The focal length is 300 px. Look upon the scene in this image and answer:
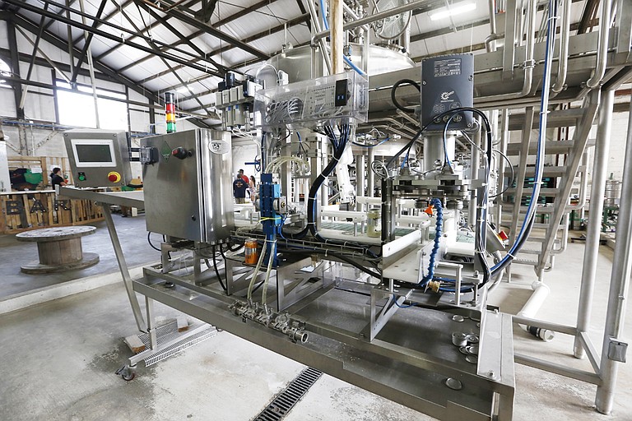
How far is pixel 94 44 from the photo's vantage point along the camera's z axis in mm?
8758

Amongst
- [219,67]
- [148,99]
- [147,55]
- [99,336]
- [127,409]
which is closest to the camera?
[127,409]

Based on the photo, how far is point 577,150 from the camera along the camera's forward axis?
207 centimetres

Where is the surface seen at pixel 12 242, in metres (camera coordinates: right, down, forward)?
(-5.45, 0.58, 5.34)

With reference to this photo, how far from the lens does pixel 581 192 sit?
2.84 metres

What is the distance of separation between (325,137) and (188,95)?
10.3 metres

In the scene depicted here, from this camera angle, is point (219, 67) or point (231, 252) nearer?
point (231, 252)

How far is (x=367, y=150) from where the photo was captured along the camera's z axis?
3338mm

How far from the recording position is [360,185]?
12.2 ft

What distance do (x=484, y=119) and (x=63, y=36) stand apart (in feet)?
39.5

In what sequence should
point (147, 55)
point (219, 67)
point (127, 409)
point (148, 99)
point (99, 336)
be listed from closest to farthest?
point (127, 409) → point (99, 336) → point (219, 67) → point (147, 55) → point (148, 99)

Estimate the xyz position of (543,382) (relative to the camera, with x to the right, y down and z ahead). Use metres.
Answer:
(1.49, 1.13, 1.94)

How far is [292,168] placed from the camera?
1454mm

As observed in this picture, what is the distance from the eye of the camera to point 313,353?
3.21 ft

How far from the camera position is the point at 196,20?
4582mm

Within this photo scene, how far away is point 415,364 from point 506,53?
4.24 feet

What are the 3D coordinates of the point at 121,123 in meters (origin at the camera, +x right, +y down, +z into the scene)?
(-6.50, -2.90, 9.93)

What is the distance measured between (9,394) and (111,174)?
151cm

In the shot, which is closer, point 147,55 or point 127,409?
point 127,409

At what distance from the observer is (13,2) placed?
3.77 meters

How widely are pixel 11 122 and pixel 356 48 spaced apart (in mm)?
10082

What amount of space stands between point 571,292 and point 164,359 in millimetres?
4102

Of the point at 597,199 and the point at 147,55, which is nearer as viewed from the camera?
the point at 597,199
